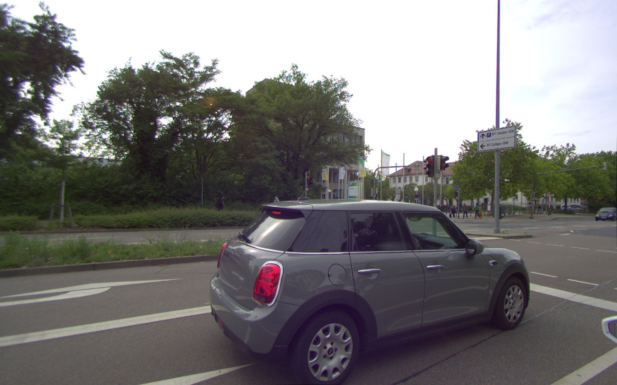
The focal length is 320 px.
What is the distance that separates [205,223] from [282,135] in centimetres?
1603

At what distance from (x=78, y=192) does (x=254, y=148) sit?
50.9ft

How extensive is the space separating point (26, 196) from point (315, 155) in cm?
2302

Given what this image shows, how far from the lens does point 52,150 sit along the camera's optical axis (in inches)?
612

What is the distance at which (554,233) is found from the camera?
578 inches

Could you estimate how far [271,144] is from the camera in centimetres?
2972

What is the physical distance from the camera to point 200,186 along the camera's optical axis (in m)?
24.2

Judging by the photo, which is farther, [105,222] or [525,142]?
[525,142]

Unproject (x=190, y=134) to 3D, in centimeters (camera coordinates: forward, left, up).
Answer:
(2608, 992, 476)

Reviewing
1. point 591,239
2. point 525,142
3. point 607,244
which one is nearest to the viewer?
point 607,244

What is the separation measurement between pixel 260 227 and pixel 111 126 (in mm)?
22536

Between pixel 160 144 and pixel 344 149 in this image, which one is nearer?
pixel 160 144

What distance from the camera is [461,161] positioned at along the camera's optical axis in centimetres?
4486

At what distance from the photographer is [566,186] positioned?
183 feet

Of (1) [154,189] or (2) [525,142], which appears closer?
(1) [154,189]

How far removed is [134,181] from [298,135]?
17.3 meters

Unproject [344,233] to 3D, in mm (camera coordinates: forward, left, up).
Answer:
(3839, -401, -456)

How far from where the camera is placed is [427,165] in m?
12.4

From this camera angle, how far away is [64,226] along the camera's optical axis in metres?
14.5

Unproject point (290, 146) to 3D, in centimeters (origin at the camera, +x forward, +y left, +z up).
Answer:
(3523, 230, 515)

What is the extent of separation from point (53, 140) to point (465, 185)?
43.0 metres

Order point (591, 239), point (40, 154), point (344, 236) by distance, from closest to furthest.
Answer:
point (344, 236), point (591, 239), point (40, 154)

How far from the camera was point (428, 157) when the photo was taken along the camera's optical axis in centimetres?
1241
